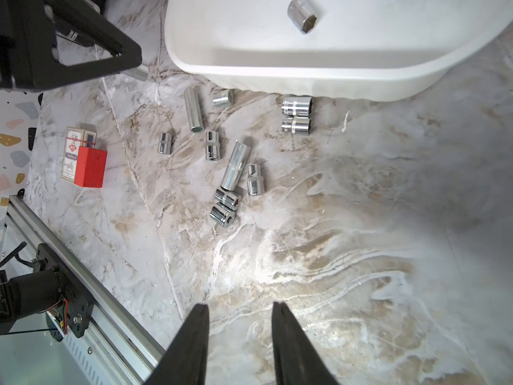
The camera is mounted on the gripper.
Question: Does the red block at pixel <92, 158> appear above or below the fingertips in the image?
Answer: Above.

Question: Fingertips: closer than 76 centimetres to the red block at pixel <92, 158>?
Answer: Yes.

